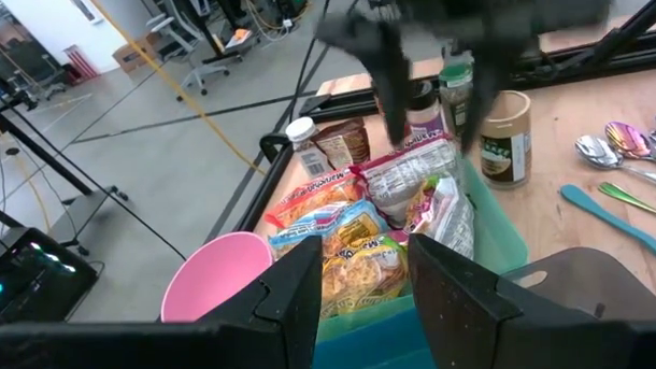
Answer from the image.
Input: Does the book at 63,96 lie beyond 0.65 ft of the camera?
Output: I can't tell, because I don't see any book.
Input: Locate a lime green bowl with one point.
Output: This image doesn't seem to have a lime green bowl in it.
Input: which is nearer, the silver packet at 413,182 or the spot at 579,287
Reply in plain English.
Output: The spot at 579,287.
Input: Now determine: the spot at 25,42 or the yellow chip packet at 348,245, which is farther from the camera? Reply in plain English.
Output: It's the spot at 25,42.
